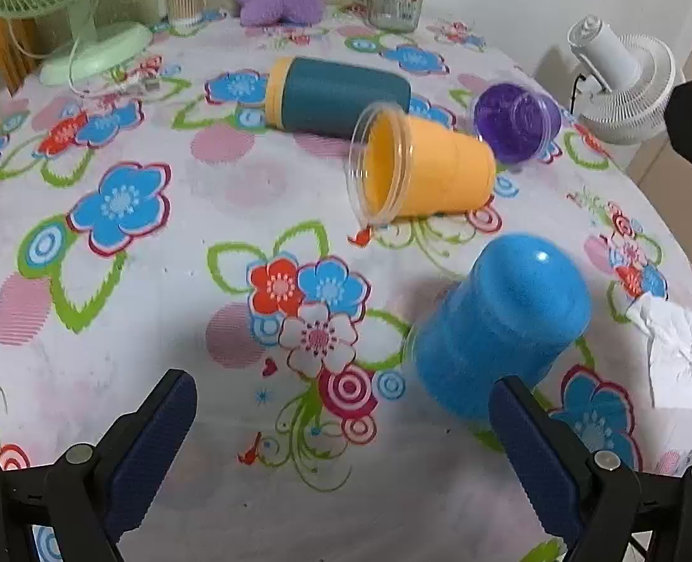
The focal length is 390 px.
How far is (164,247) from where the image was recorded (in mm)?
228

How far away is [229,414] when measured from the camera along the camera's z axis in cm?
17.6

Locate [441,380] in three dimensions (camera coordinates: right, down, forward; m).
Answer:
(0.044, 0.046, 0.171)

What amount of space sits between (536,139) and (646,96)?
55.5 centimetres

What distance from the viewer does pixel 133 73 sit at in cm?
36.0

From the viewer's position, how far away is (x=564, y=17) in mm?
622

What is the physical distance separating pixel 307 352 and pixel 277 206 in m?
0.107

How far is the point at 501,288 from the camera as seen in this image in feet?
0.447

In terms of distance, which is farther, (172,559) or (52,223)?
(52,223)

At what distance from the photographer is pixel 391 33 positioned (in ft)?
1.528

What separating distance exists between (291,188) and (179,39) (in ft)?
1.178

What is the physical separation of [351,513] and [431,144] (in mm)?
198

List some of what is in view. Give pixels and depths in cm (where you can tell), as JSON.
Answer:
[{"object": "cotton swab box", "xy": [183, 0], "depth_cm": 41.4}, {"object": "crumpled tissue", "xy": [681, 350]}, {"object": "purple cup", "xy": [517, 121], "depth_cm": 30.5}, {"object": "orange cup", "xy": [422, 170], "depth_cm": 20.8}, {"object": "blue cup", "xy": [501, 325], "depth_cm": 13.0}, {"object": "white fan", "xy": [621, 79], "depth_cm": 55.3}]

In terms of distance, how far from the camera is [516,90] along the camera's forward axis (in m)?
0.271

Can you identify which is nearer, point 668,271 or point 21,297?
point 21,297

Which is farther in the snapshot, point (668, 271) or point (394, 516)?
point (668, 271)

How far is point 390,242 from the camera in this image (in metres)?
0.246

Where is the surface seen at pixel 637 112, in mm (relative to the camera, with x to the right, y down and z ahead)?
(568, -319, 542)
